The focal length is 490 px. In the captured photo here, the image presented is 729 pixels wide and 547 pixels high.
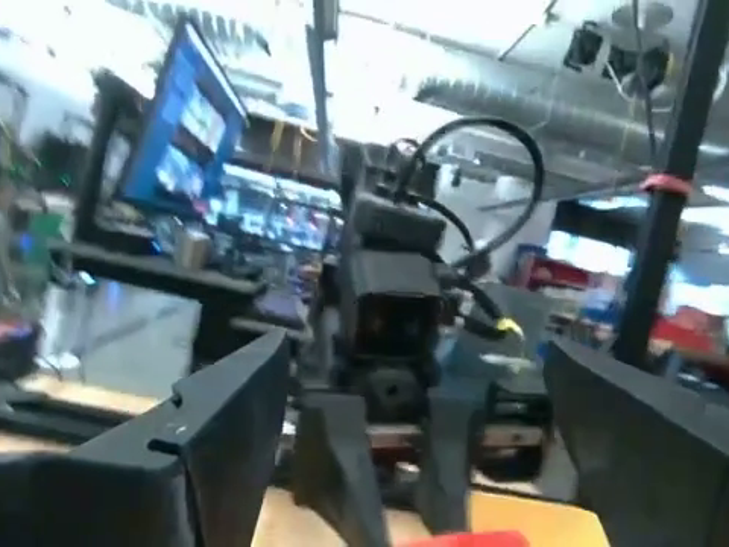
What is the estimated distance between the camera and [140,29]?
14.266ft

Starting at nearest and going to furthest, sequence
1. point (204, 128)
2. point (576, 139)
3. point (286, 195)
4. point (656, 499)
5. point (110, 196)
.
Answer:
point (656, 499) < point (110, 196) < point (204, 128) < point (576, 139) < point (286, 195)

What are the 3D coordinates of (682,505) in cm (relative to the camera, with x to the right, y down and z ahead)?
(4.5, 3.2, 6.7)

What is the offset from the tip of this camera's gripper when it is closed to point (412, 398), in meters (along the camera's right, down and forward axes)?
(0.011, 0.042, 0.134)

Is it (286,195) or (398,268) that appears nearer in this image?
(398,268)

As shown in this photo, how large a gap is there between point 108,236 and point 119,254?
64 millimetres

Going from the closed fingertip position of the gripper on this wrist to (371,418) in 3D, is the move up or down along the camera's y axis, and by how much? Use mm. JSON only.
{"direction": "down", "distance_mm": 51}

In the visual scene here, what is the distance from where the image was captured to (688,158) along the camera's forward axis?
1.870ft

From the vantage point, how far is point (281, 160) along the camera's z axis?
4964 millimetres

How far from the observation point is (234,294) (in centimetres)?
111.0

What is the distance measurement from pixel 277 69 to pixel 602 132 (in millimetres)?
2952

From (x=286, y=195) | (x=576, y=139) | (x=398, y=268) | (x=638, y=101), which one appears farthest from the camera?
(x=286, y=195)

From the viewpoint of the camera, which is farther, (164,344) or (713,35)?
(164,344)

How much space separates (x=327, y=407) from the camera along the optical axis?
218 mm

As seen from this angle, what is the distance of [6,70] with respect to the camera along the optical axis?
165.16 inches

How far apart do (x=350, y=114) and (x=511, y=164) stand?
2.04 m

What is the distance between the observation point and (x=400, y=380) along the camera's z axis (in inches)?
9.72

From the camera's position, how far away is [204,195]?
1.54m

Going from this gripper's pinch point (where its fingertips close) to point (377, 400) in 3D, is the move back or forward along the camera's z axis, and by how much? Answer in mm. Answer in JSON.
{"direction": "forward", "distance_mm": 134}

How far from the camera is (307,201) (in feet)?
15.86

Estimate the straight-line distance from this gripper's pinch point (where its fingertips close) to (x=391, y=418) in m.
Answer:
0.14

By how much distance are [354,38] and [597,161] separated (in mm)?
2564

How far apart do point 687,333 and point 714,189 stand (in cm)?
192.2

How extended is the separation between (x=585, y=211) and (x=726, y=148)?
1.42 m

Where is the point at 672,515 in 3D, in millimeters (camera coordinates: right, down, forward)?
(44, 35, 69)

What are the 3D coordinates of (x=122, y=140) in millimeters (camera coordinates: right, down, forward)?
(-579, -317, 1187)

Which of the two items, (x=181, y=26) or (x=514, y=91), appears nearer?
(x=181, y=26)
